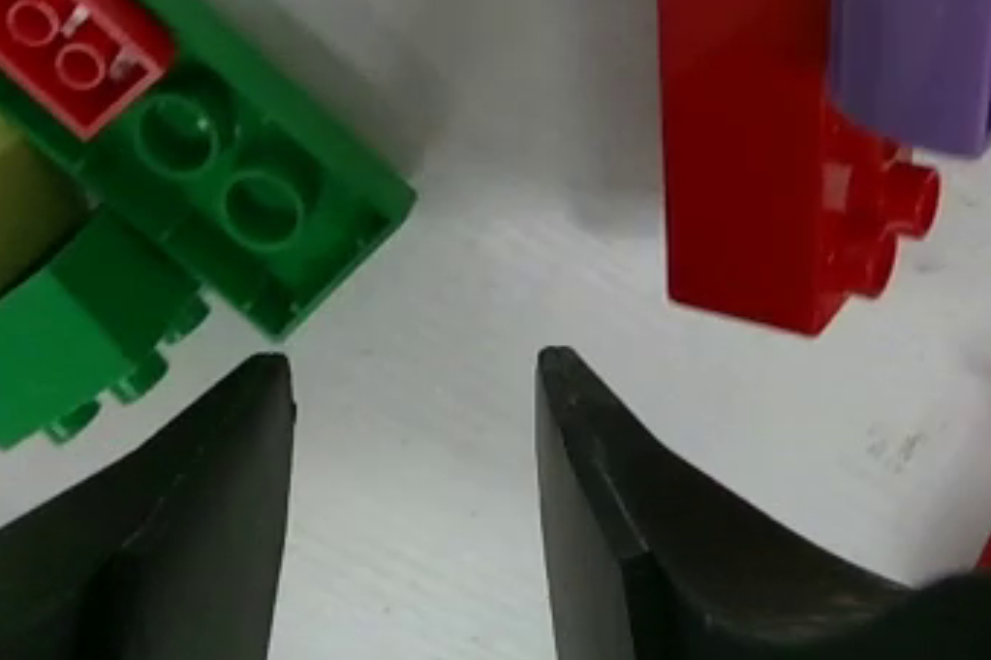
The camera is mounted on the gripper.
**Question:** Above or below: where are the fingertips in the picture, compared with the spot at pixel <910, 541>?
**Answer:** above

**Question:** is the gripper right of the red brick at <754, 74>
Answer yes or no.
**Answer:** no

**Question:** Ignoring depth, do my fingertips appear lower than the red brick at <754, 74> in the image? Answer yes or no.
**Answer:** yes

